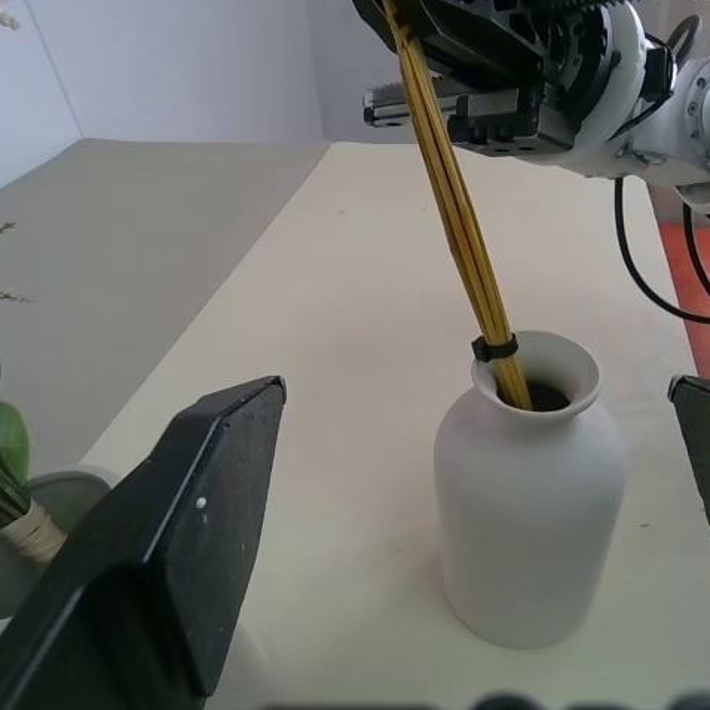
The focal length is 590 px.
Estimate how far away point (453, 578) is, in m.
0.261
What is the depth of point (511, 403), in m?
0.219
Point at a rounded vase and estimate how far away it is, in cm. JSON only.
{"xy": [526, 511], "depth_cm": 21.1}
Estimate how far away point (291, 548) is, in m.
0.313
